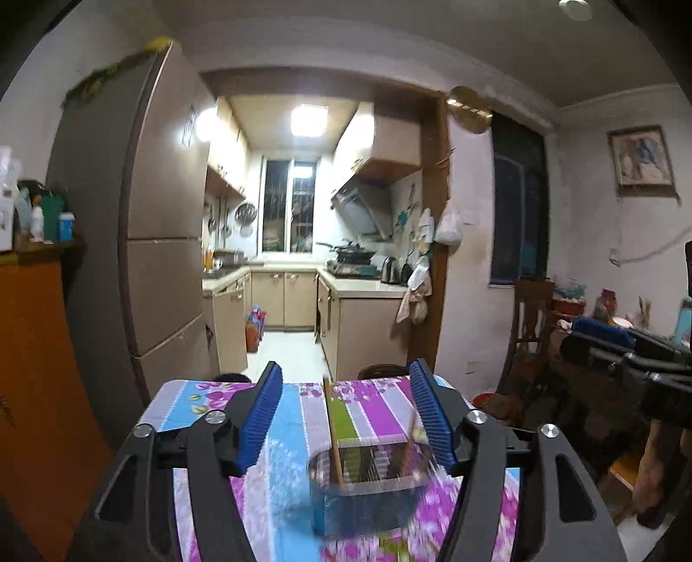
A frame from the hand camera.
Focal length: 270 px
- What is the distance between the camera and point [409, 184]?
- The depth is 1.872 m.
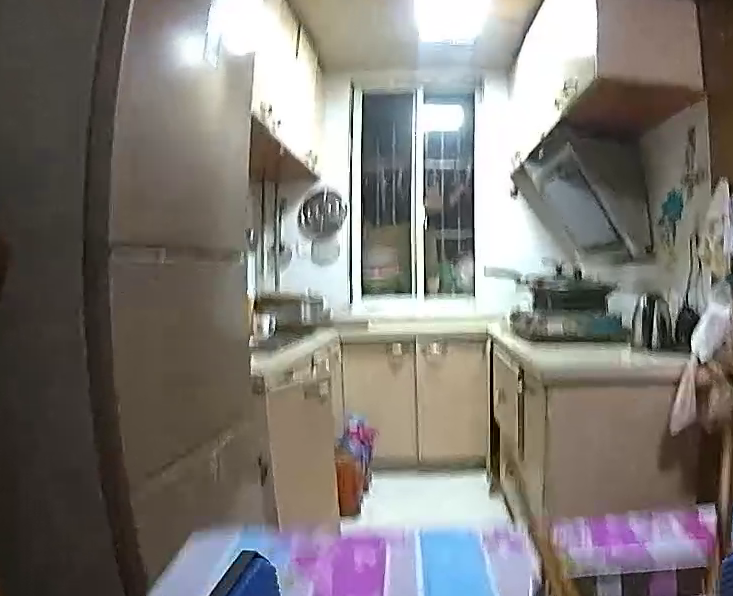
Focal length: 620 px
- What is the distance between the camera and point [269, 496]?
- The depth is 1.766 m.
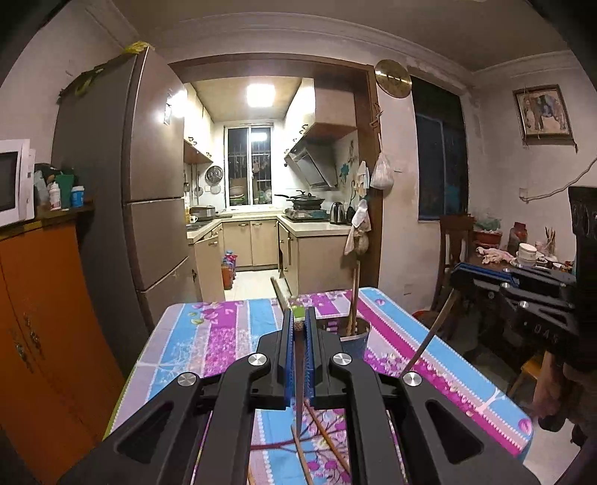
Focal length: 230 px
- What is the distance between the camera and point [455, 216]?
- The depth is 1.660 m.
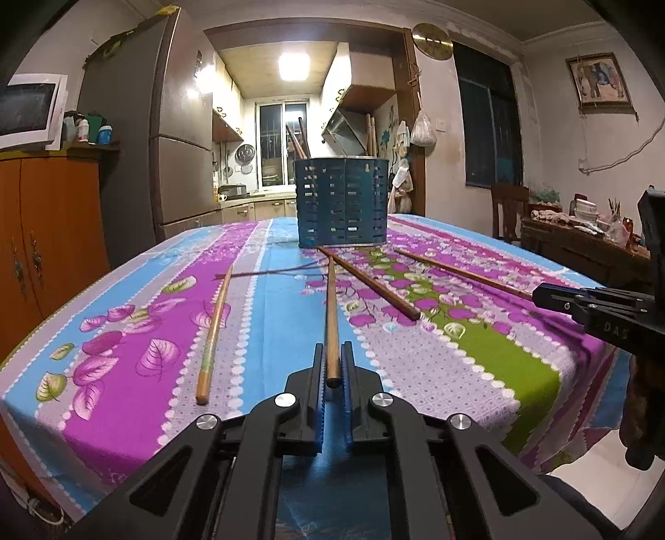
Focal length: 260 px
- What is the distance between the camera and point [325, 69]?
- The depth is 2.207 m.
